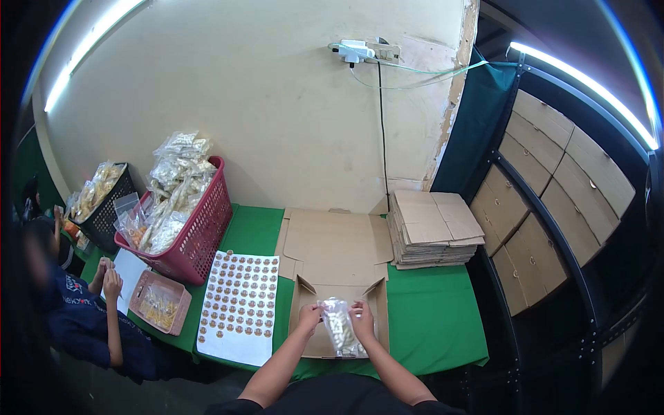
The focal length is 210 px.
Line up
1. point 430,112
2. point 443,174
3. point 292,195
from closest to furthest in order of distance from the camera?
1. point 430,112
2. point 443,174
3. point 292,195

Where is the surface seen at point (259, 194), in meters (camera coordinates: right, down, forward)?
(-0.389, -0.030, 1.018)

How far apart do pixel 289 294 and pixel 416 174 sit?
742 millimetres

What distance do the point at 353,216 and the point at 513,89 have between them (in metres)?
0.968

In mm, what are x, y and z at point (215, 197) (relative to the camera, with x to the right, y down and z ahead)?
(-507, -14, 776)

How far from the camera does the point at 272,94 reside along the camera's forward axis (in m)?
0.689

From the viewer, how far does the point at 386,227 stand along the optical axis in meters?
1.027

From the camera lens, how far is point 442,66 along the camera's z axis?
58.2 centimetres

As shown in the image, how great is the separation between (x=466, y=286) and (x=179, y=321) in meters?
1.217

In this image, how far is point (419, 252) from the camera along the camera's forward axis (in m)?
0.803

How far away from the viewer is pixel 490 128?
2.211ft

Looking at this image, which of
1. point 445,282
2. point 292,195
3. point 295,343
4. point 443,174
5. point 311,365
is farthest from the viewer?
point 292,195

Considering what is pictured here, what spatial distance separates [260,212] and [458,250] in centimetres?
97.2

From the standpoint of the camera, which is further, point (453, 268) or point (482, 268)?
point (453, 268)

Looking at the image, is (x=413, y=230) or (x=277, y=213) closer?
(x=413, y=230)

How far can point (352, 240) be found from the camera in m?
0.950

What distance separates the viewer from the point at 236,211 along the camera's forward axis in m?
1.001

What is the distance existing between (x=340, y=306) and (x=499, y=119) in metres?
0.925

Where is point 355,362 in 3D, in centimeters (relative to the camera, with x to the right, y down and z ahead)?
(6.1, 53.6, 55.5)

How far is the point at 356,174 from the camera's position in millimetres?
928

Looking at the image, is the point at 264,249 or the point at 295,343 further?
the point at 264,249

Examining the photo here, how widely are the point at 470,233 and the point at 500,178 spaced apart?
27.7 cm

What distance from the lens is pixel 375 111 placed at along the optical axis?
72.0cm
